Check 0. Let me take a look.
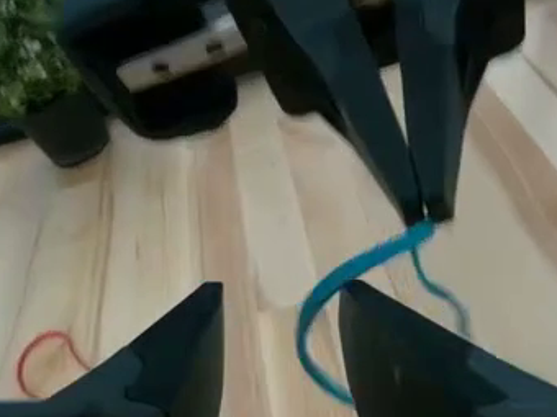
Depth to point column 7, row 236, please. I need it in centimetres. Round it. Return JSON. {"value_cm": 46}
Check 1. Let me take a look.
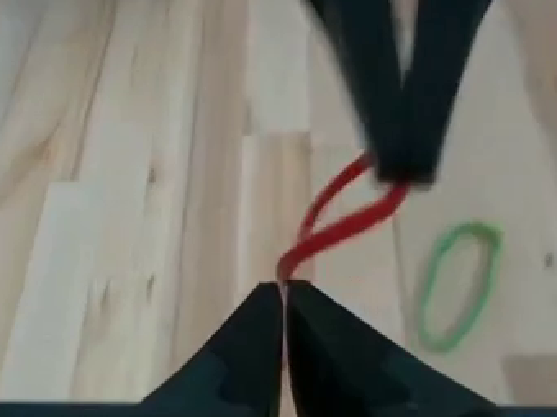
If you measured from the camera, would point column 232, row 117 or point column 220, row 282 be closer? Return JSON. {"value": "point column 220, row 282"}
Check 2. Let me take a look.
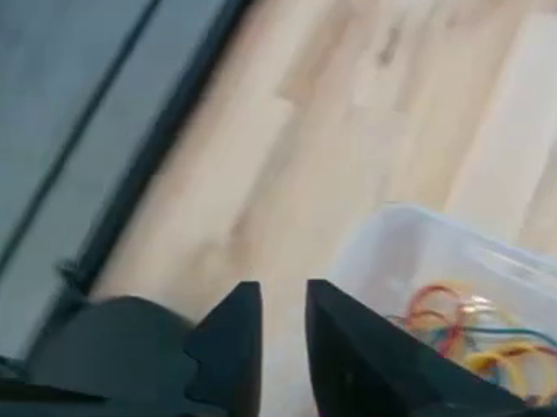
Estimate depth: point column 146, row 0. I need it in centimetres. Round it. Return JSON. {"value_cm": 215}
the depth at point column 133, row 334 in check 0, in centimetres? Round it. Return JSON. {"value_cm": 36}
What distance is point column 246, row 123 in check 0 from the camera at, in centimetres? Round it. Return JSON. {"value_cm": 50}
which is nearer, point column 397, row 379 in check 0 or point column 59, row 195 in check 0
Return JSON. {"value": "point column 397, row 379 in check 0"}
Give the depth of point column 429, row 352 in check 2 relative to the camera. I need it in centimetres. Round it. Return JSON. {"value_cm": 7}
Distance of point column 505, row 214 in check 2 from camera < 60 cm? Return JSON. {"value": true}
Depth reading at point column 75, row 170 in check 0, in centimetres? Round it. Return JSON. {"value_cm": 51}
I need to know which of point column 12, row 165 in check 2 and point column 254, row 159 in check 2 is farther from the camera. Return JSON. {"value": "point column 12, row 165 in check 2"}
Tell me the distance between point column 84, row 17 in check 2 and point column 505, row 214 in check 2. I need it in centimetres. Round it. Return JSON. {"value_cm": 236}
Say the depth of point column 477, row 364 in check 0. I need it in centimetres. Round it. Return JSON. {"value_cm": 7}
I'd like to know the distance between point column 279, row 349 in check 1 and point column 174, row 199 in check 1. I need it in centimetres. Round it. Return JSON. {"value_cm": 27}
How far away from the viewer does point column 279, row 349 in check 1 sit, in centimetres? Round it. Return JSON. {"value_cm": 7}
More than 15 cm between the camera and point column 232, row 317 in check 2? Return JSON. {"value": false}
